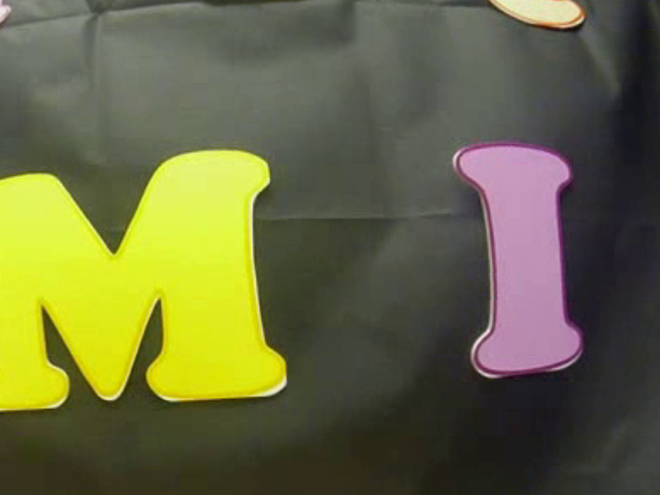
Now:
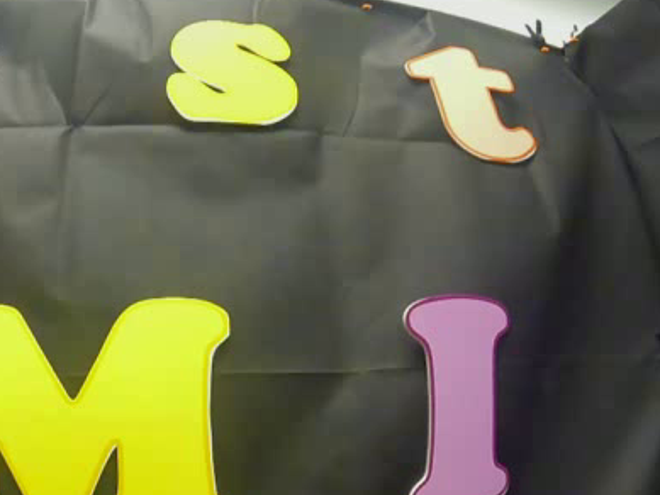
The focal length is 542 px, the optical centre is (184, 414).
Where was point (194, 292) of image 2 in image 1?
[231, 145]
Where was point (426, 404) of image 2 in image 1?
[486, 252]
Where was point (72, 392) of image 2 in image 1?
[113, 246]
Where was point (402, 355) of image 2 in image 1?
[456, 200]
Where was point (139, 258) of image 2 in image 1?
[173, 121]
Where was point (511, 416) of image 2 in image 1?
[581, 272]
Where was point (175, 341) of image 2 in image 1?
[214, 190]
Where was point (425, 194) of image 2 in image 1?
[468, 53]
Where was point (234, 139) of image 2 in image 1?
[262, 10]
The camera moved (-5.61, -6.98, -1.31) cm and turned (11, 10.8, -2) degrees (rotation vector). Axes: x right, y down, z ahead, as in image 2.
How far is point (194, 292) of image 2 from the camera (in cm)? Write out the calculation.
In image 1: (231, 145)
Lens distortion: too large to triangulate
Depth by eye ≈ 59.6 cm
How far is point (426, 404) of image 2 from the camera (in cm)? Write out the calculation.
In image 1: (486, 252)
Lens distortion: too large to triangulate
Depth by eye ≈ 60.8 cm
